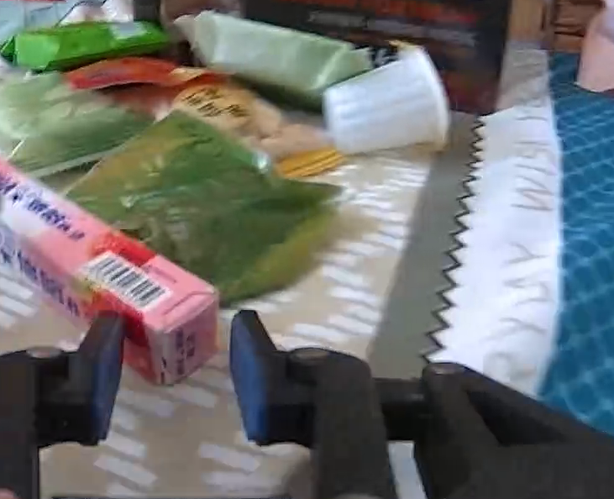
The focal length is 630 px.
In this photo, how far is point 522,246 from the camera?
220mm

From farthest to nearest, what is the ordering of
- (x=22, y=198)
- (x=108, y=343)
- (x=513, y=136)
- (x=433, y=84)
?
1. (x=513, y=136)
2. (x=433, y=84)
3. (x=22, y=198)
4. (x=108, y=343)

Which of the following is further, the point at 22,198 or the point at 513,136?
the point at 513,136

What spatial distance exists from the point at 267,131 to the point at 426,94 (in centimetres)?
6.7

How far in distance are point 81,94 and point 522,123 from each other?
8.21 inches

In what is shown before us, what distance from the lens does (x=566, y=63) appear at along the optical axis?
1.203 feet

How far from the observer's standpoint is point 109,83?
247 millimetres

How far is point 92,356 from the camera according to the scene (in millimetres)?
100

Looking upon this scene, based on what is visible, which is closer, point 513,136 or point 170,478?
point 170,478

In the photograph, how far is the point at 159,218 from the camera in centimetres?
19.2

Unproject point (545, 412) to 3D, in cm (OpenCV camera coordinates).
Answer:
(3.5, 2.3, 8.4)

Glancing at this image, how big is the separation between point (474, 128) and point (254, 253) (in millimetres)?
146

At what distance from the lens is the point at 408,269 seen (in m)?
0.21

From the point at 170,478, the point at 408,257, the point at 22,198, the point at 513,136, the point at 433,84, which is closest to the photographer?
the point at 170,478

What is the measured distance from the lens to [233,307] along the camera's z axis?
189 millimetres

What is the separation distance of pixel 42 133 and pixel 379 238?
0.439ft

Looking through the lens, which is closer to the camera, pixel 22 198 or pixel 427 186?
pixel 22 198

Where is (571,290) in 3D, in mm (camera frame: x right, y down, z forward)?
(87, 15, 193)

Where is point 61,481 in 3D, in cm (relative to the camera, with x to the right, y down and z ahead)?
(-5.8, 5.9, 14.0)

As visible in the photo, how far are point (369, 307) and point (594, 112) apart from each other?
0.20 meters

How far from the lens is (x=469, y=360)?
0.571ft

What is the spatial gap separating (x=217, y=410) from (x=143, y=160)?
101 mm

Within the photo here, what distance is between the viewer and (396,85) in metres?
0.25
